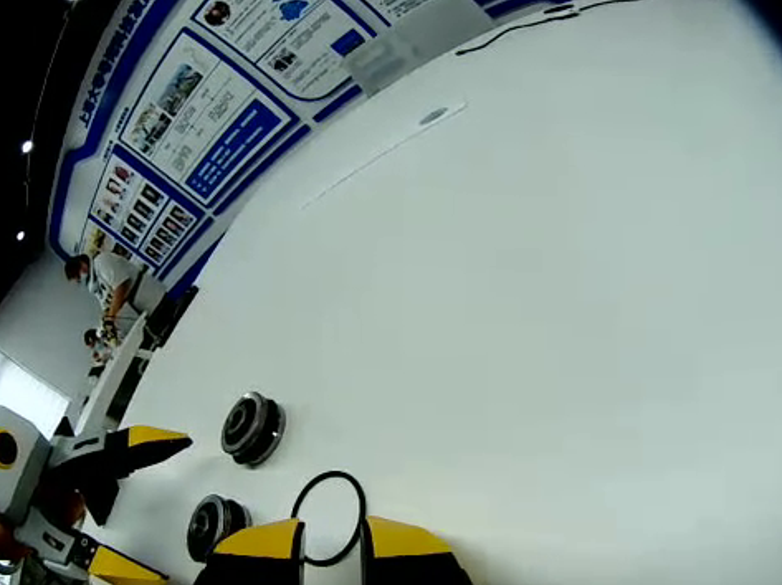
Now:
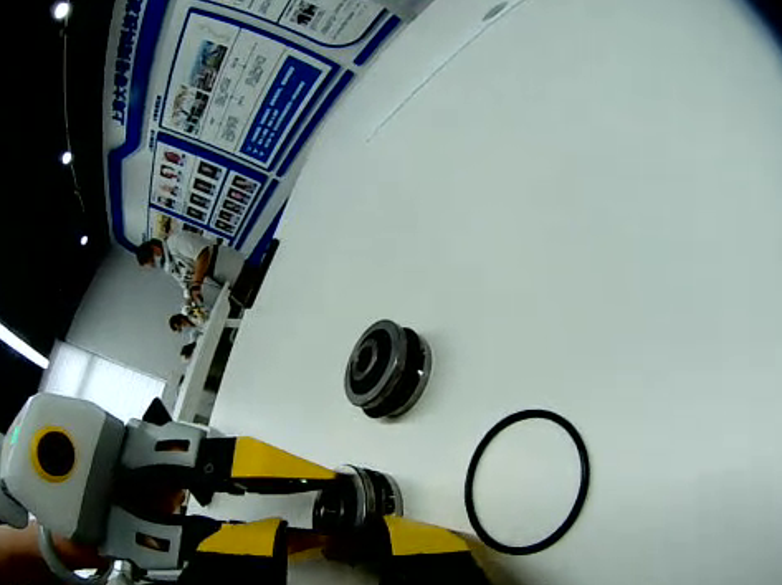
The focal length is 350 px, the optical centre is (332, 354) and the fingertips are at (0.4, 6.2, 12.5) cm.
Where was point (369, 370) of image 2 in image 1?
[238, 428]
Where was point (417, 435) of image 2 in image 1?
[265, 480]
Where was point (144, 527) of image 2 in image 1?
[49, 529]
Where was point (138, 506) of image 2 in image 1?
[49, 511]
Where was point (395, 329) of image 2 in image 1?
[261, 400]
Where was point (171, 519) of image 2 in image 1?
[68, 530]
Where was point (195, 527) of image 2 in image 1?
[83, 540]
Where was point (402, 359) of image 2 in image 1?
[261, 423]
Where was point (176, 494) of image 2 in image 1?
[78, 508]
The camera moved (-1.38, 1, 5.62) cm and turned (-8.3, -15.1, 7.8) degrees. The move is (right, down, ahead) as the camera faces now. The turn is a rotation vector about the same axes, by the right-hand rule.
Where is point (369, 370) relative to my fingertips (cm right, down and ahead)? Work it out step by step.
In image 1: (238, 428)
Lens distortion: too large to triangulate
Estimated depth ≈ 14.9 cm
Right of the camera = (x - centre x) * depth / focal length = (369 - 332) * 14.9 / 350 = 1.6 cm
Down from the camera = (y - centre y) * depth / focal length = (370 - 354) * 14.9 / 350 = 0.7 cm
From the fingertips = (right, down, depth) - fingertips = (1.6, 0.7, 14.9) - (0.4, 6.2, 12.5) = (1.2, -5.5, 2.4) cm
Between the fingers? no
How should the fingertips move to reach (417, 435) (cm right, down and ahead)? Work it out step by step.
In image 1: (265, 480)
Lens distortion: too large to triangulate
Estimated depth ≈ 13.8 cm
Right of the camera ≈ 3.5 cm
Down from the camera ≈ 3.3 cm
From the fingertips = (right, down, depth) - fingertips = (3.5, 3.3, 13.8) - (0.4, 6.2, 12.5) = (3.1, -2.9, 1.3) cm
Between the fingers? no
